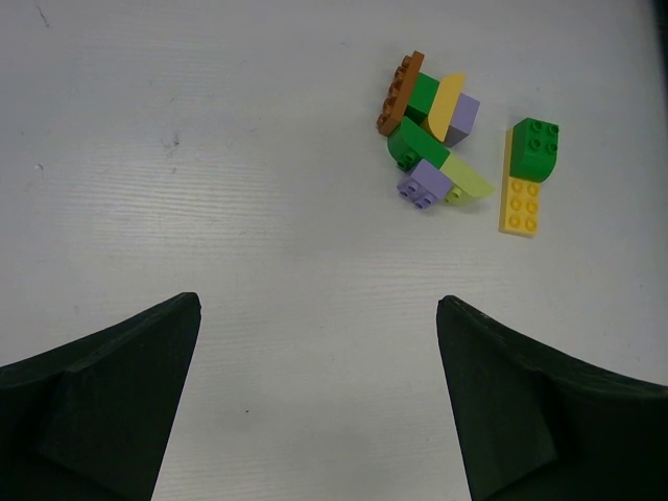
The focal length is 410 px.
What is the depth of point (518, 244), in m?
0.359
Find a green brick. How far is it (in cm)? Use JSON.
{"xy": [425, 88], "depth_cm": 32.5}
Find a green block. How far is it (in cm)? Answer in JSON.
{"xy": [534, 136], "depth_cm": 34.3}
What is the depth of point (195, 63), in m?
0.321
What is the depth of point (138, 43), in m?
0.314
